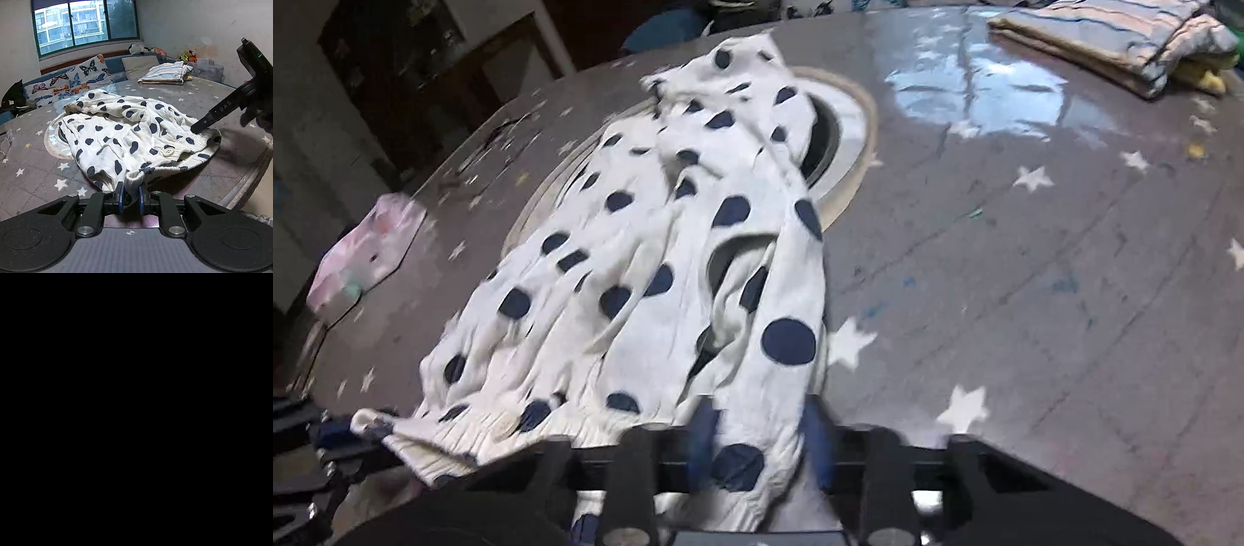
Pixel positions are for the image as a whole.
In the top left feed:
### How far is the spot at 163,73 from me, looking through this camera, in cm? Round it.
65cm.

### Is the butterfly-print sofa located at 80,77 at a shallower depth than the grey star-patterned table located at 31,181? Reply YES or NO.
NO.

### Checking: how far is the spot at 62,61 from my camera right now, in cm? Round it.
220cm.

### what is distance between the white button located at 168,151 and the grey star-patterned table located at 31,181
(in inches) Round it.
9in.

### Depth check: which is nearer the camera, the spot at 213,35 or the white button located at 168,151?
The white button located at 168,151.

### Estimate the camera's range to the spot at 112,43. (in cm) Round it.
252cm.

